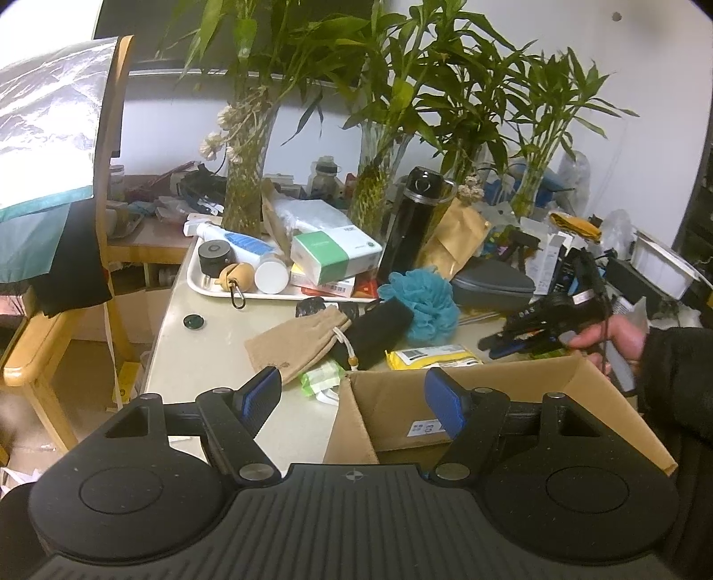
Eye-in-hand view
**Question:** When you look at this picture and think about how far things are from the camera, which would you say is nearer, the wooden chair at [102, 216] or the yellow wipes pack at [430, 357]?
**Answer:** The yellow wipes pack.

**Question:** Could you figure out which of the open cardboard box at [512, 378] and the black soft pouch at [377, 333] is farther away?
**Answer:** The black soft pouch.

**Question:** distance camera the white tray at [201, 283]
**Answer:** 51.3 centimetres.

